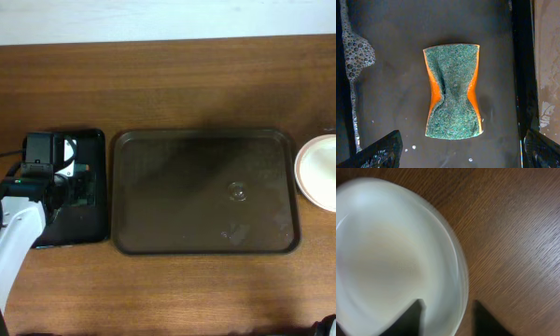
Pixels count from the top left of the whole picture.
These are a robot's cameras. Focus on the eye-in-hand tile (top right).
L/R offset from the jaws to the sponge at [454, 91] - left: 0.4 in
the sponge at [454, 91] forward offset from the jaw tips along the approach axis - 2.1 in
